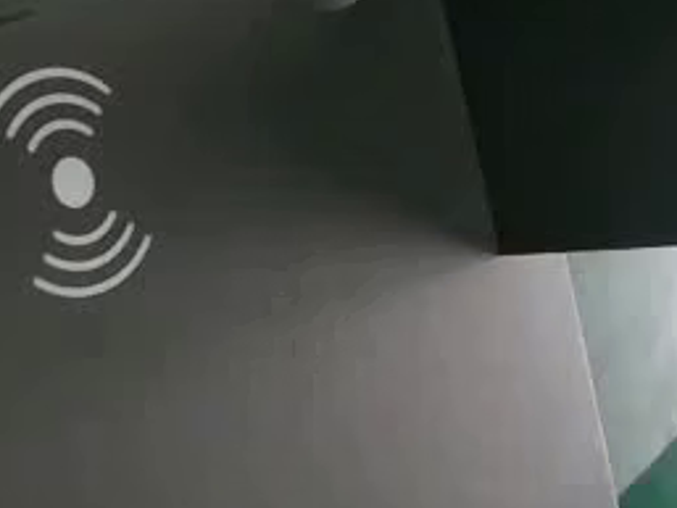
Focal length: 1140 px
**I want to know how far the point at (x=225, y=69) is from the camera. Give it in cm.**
31.0cm

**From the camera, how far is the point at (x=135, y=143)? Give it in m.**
0.284m

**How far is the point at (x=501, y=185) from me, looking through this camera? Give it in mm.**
397mm

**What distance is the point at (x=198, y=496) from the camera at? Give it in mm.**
292mm

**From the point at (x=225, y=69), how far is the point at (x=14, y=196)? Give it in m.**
0.077m

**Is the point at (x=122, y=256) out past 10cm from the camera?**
Yes

